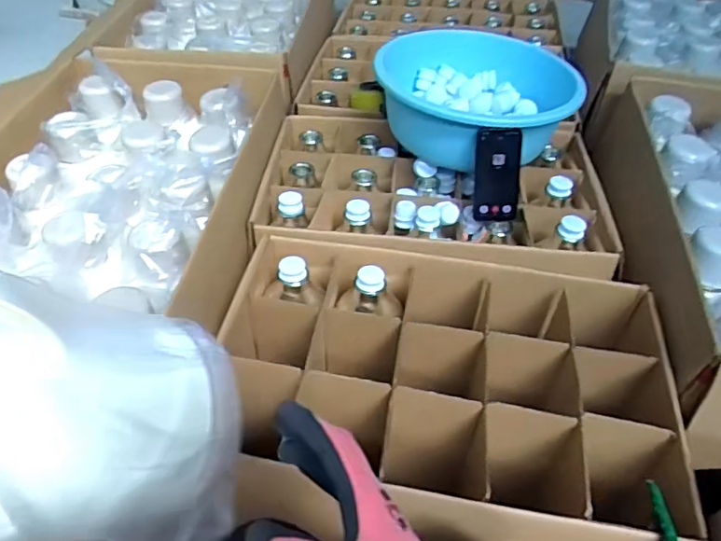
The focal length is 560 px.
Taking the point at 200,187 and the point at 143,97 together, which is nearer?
the point at 200,187

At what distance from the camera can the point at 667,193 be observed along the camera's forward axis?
2.679ft

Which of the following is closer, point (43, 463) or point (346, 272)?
point (43, 463)

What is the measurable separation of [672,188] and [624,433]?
1.177 feet

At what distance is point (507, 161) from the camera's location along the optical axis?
823mm

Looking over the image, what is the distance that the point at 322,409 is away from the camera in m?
0.694

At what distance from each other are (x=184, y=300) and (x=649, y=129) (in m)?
0.750

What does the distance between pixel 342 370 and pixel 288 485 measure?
1.086 ft

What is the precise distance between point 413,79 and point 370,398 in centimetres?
56.9

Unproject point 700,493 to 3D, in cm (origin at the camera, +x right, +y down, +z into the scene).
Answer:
(38.6, 25.4, 63.9)

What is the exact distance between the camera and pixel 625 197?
94.8 centimetres

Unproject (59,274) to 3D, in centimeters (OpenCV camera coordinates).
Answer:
(-38.5, 0.5, 71.8)

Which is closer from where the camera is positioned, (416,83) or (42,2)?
(416,83)

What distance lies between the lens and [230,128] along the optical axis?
0.934 metres

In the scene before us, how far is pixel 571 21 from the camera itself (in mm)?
1272

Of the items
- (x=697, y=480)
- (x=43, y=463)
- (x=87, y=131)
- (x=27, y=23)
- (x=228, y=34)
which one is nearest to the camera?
(x=43, y=463)

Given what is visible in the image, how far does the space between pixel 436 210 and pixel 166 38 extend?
2.195 feet

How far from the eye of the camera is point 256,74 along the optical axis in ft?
3.257

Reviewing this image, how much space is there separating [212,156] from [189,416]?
2.035 ft

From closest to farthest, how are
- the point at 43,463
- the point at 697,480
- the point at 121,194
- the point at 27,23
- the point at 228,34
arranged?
the point at 43,463, the point at 697,480, the point at 121,194, the point at 228,34, the point at 27,23

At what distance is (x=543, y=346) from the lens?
795mm

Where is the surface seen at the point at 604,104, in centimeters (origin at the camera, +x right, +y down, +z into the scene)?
(44.3, -30.2, 102.0)

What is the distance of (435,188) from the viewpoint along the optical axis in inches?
37.82
